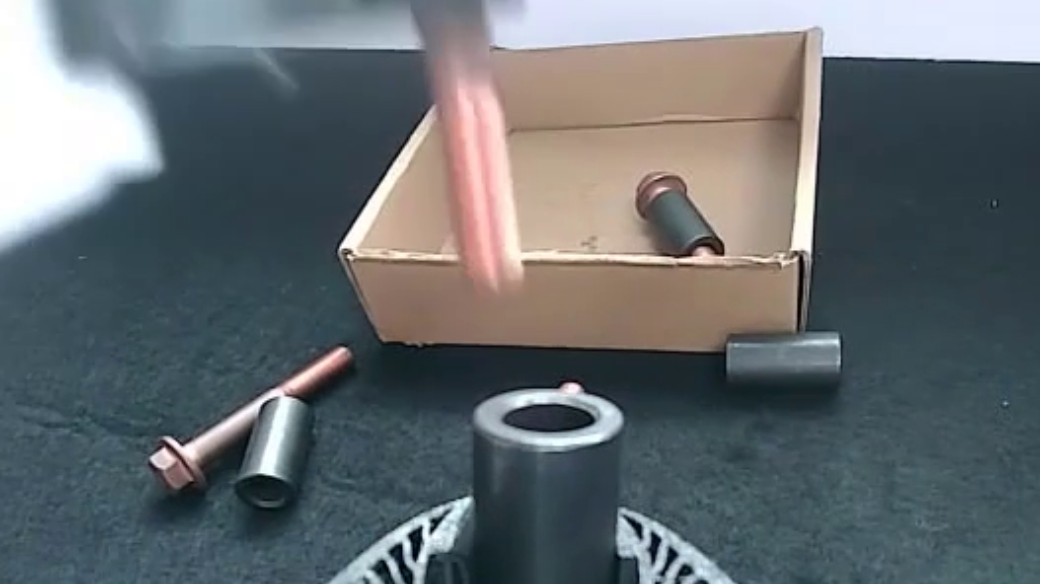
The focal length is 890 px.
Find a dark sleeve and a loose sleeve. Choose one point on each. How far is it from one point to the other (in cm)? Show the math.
Dark sleeve: at (549, 533), depth ≈ 11.6 cm
Loose sleeve: at (788, 358), depth ≈ 27.3 cm
Offset in the image plane ≈ 7.3 cm
Depth offset = 27.3 - 11.6 = 15.7 cm
Distance = √(offset in the image plane² + depth offset²) = √(7.3² + 15.7²) = 17.3 cm
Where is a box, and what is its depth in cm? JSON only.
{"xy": [569, 302], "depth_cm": 29.0}
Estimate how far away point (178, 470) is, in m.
0.281
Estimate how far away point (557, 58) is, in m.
0.399
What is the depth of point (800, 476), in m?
0.256
